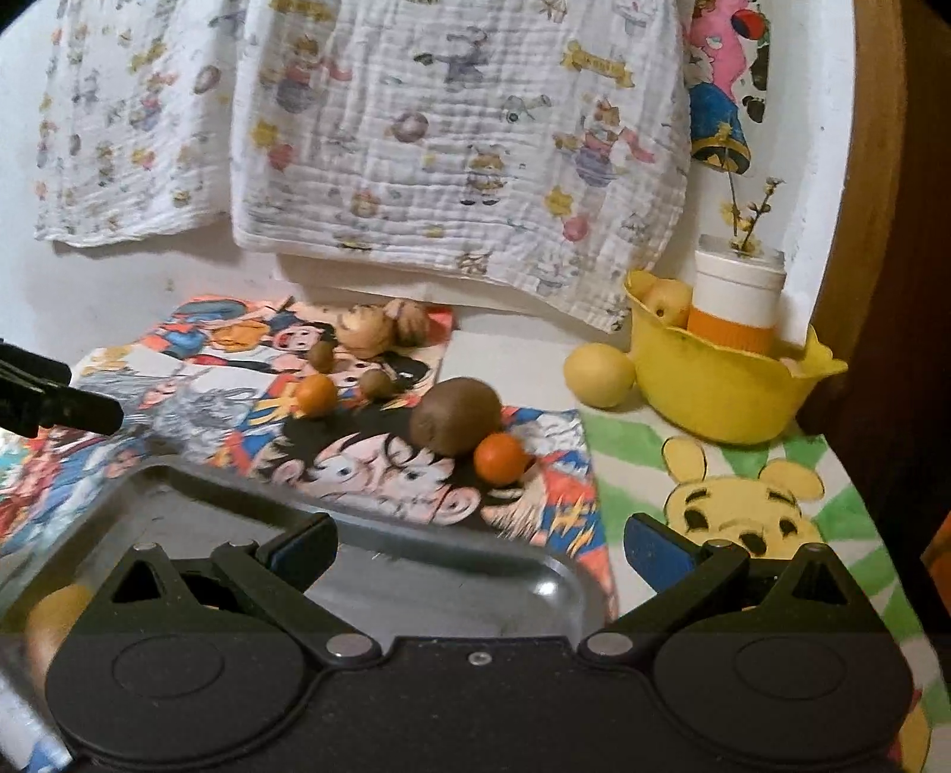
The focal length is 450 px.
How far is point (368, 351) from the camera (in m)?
0.404
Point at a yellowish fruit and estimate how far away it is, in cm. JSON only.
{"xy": [599, 374], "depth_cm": 36.4}
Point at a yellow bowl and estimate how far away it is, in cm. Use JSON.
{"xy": [724, 395], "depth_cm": 30.3}
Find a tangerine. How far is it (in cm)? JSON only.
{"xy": [500, 457], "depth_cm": 27.9}
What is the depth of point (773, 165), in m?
0.354
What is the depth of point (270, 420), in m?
0.318
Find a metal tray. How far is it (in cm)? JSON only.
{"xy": [397, 578], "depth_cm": 21.3}
